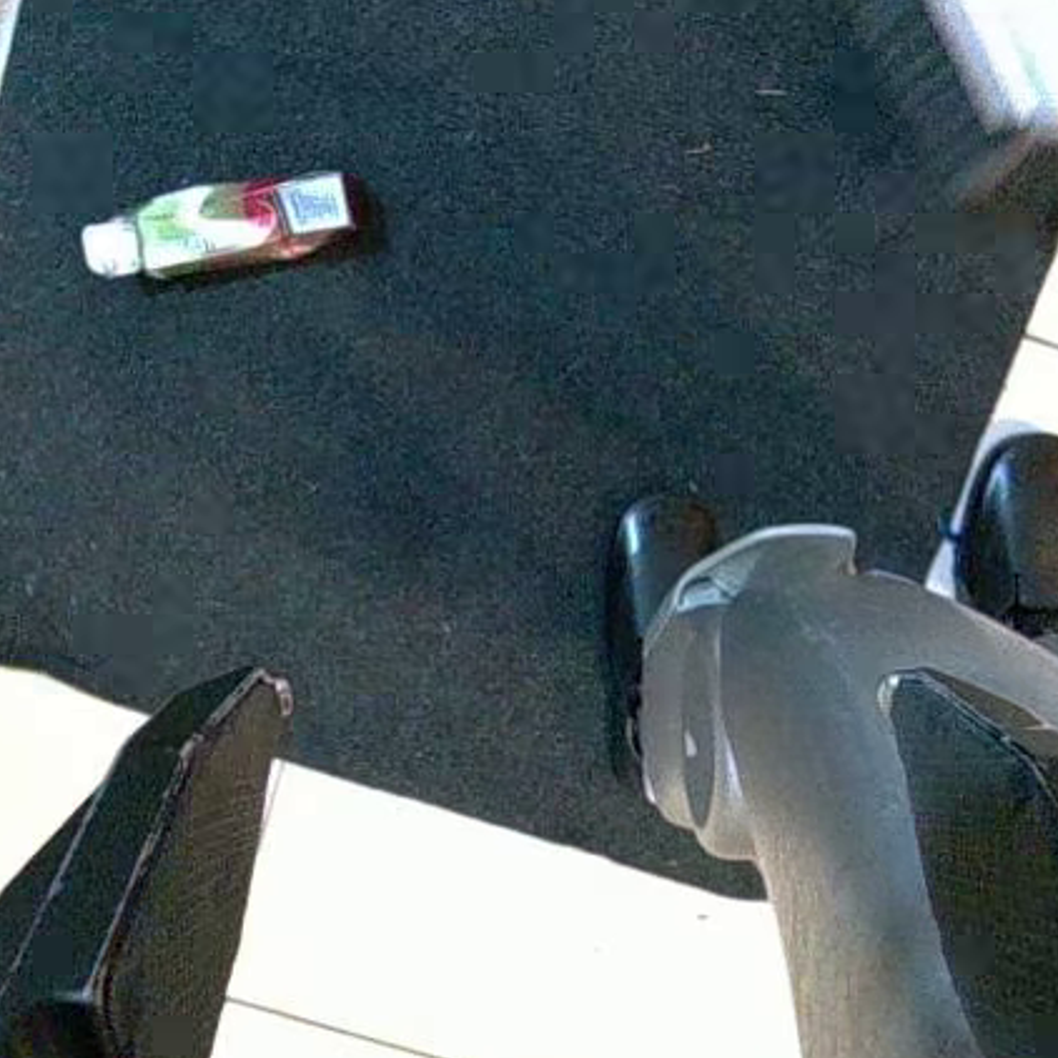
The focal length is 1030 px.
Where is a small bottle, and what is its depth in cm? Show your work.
Position in the image: (199, 229)
Opposite edges: (83, 247), (351, 207)
Span in pixels = √((351 − 83)² + (247 − 207)²) = 271 px
Physical span ≈ 16.2 cm
Depth = focal length × physical span / span in pixels = 1030 × 16.2 / 271 = 61.6 cm
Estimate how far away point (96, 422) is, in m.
0.620
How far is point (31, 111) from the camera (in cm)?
59.6
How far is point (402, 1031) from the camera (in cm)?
71.8
